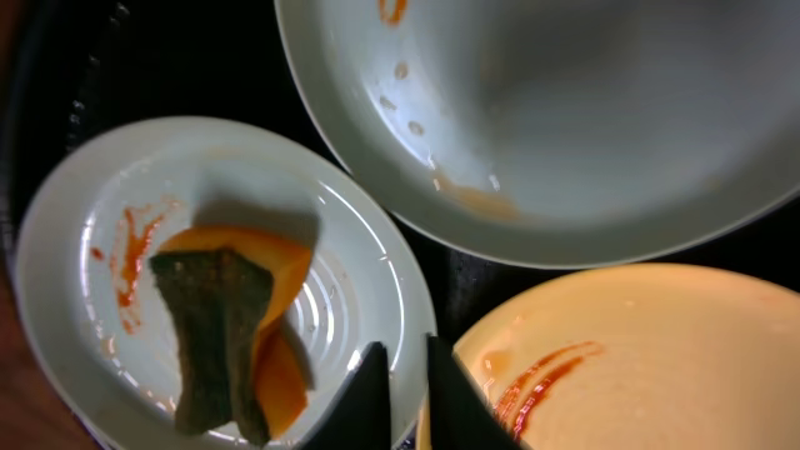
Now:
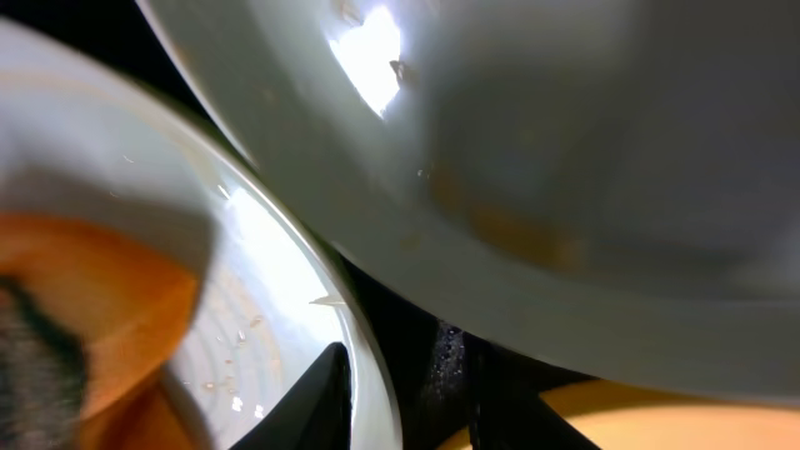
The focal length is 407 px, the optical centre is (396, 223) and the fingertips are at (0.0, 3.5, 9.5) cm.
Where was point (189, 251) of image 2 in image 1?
[306, 236]
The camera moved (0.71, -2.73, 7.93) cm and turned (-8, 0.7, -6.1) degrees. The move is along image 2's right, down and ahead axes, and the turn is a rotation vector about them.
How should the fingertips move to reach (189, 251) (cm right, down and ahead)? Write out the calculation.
In image 1: (306, 236)
Lens distortion: small
Without the rotation = (306, 236) rotated by (8, -0.7, 6.1) degrees = (302, 169)
Shift in x = 302 − 189 = 113 px
Pixels from centre = 302 − 396 = -94 px
Depth = (focal length × move right − pixels from centre × move ahead) ÷ shift = (407 × 0.71 − (-94) × 7.93) ÷ 113 = (288.97 − (-745.42)) ÷ 113 = 1034.39 ÷ 113 = 9.2 cm
Right of the camera = (x − centre x) × depth ÷ focal length = (189 − 396) × 9.2 ÷ 407 = -4.7 cm
Down from the camera = (y − centre y) × depth ÷ focal length = (251 − 223) × 9.2 ÷ 407 = 0.6 cm
Offset = (right, down, depth) − fingertips = (-4.7, 0.6, 9.2) − (0.0, 3.5, 9.5) = (-4.7, -2.9, -0.3) cm
Between the fingers? no
